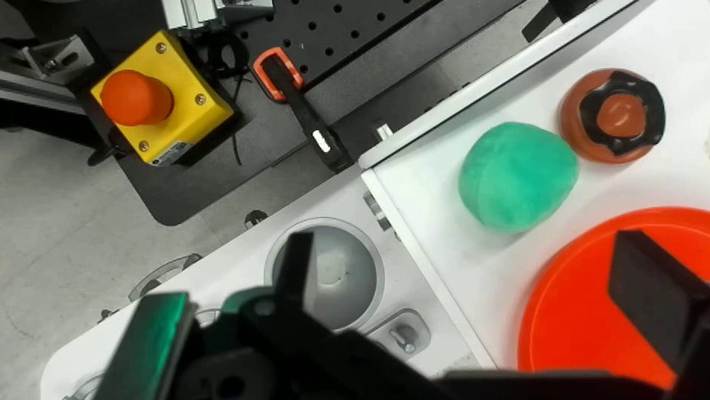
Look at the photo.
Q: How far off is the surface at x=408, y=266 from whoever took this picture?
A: The photo places the surface at x=408, y=266 at a depth of 748 millimetres.
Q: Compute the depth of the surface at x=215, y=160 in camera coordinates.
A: Looking through the camera, the surface at x=215, y=160 is about 474 millimetres away.
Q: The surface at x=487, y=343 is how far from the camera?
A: From the viewpoint of this photo, the surface at x=487, y=343 is 360 millimetres away.
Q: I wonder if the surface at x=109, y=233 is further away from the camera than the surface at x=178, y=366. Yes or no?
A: yes
